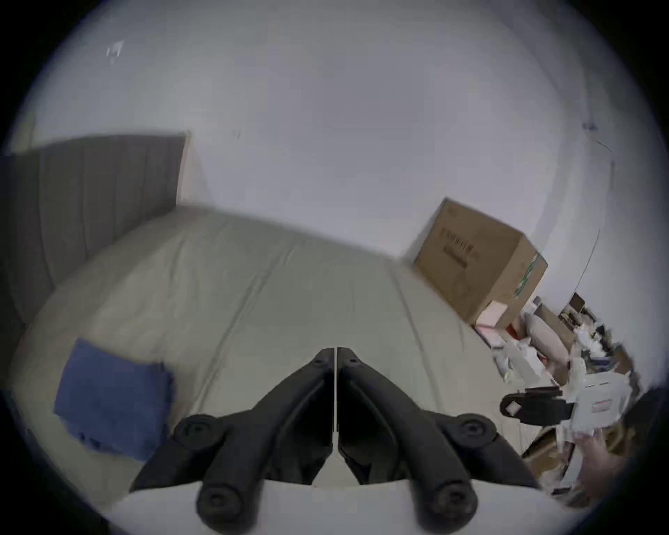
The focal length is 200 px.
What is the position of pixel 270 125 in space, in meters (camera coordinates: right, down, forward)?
(-0.310, -0.688, 0.762)

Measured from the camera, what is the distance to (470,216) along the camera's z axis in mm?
896

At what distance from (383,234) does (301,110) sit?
82.5 centimetres

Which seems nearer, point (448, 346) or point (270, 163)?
point (448, 346)

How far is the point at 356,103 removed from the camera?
762 millimetres

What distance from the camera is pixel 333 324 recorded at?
49.1cm

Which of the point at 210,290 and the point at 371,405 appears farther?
the point at 210,290

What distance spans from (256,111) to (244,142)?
0.17m

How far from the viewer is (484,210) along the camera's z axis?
3.775ft

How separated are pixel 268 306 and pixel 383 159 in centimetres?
92.3

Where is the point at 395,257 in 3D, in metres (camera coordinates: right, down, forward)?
(0.390, -0.073, 1.239)

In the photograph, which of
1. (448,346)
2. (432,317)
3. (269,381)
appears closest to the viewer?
(269,381)

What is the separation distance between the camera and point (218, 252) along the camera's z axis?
56.8 cm

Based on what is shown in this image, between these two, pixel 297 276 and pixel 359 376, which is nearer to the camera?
pixel 359 376

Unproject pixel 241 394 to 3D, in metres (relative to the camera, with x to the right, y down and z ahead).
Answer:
(-0.151, 0.203, 0.256)

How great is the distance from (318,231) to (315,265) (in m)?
0.40

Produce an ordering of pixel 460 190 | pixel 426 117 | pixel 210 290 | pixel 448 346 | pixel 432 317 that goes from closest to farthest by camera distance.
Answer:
pixel 210 290 → pixel 448 346 → pixel 432 317 → pixel 426 117 → pixel 460 190

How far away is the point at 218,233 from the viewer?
2.190 feet

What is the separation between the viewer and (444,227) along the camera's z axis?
3.552ft

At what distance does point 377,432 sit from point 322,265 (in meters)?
0.71

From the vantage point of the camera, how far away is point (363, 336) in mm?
489

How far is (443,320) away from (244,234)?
2.904 feet

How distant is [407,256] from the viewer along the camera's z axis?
1.26 m
